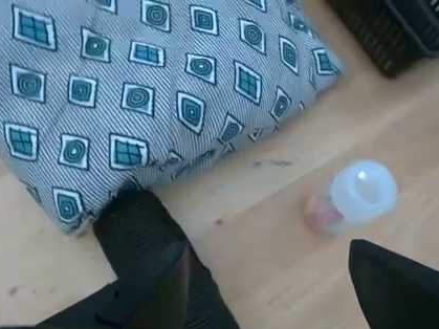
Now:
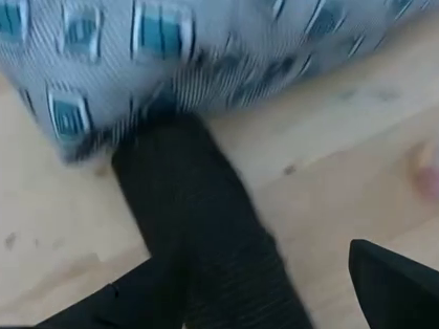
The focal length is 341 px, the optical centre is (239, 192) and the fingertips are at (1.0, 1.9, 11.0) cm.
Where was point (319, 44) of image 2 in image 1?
[230, 140]
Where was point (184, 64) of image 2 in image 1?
[143, 166]
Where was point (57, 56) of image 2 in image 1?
[58, 166]
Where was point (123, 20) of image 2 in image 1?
[103, 144]
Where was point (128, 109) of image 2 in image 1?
[107, 195]
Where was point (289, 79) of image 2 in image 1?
[215, 157]
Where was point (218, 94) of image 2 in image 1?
[166, 174]
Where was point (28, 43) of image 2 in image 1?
[38, 159]
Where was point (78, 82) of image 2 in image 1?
[73, 182]
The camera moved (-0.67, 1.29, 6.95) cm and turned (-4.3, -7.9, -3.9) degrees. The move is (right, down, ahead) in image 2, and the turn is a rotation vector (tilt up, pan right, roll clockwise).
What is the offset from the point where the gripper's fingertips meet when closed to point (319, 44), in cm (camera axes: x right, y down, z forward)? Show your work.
Match in image 1: (230, 140)
Lens distortion: small
Corrected for the turn = (230, 140) rotated by (4.3, 7.9, 3.9) degrees = (282, 114)
Parallax in y = 114 − 44 = 70 px
Pixels from centre = 114 − 192 = -78 px
Depth = (focal length × move down − pixels from centre × move ahead) ÷ parallax = (341 × 1.29 − (-78) × 6.95) ÷ 70 = (439.89 − (-542.1)) ÷ 70 = 981.99 ÷ 70 = 14.0 cm
Right of the camera = (x − centre x) × depth ÷ focal length = (319 − 239) × 14.0 ÷ 341 = 3.3 cm
Down from the camera = (y − centre y) × depth ÷ focal length = (44 − 192) × 14.0 ÷ 341 = -6.1 cm
Offset = (right, down, depth) − fingertips = (3.3, -6.1, 14.0) − (1.0, 1.9, 11.0) = (2.3, -8.0, 3.0) cm
If I closed now, would that point be between the fingertips? no
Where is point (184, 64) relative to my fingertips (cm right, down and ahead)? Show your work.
Match in image 1: (143, 166)
Lens distortion: small
Corrected for the turn = (143, 166) rotated by (4.3, 7.9, 3.9) degrees = (194, 136)
Parallax in y = 136 − 64 = 72 px
Pixels from centre = 136 − 192 = -56 px
Depth = (focal length × move down − pixels from centre × move ahead) ÷ parallax = (341 × 1.29 − (-56) × 6.95) ÷ 72 = (439.89 − (-389.2)) ÷ 72 = 829.09 ÷ 72 = 11.5 cm
Right of the camera = (x − centre x) × depth ÷ focal length = (184 − 239) × 11.5 ÷ 341 = -1.9 cm
Down from the camera = (y − centre y) × depth ÷ focal length = (64 − 192) × 11.5 ÷ 341 = -4.3 cm
Offset = (right, down, depth) − fingertips = (-1.9, -4.3, 11.5) − (1.0, 1.9, 11.0) = (-2.9, -6.2, 0.5) cm
If I closed now, would that point be between the fingertips? no
